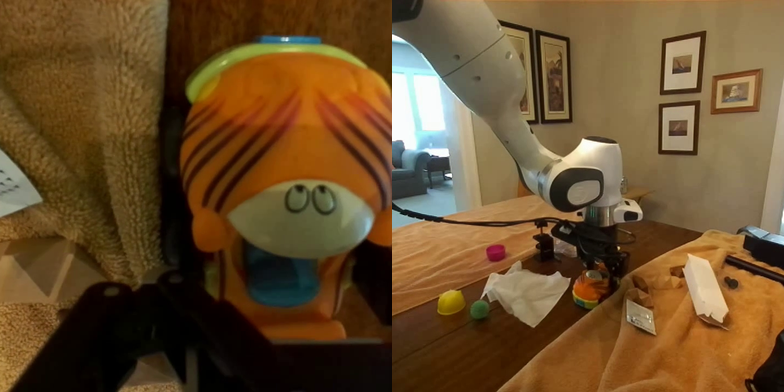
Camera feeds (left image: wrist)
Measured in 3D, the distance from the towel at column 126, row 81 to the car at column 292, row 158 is 6 cm.
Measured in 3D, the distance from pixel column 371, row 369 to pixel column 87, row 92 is 13 cm.
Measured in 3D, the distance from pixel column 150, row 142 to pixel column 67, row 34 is 5 cm.
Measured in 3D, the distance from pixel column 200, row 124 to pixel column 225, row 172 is 2 cm.
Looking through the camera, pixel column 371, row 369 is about 9 cm away.
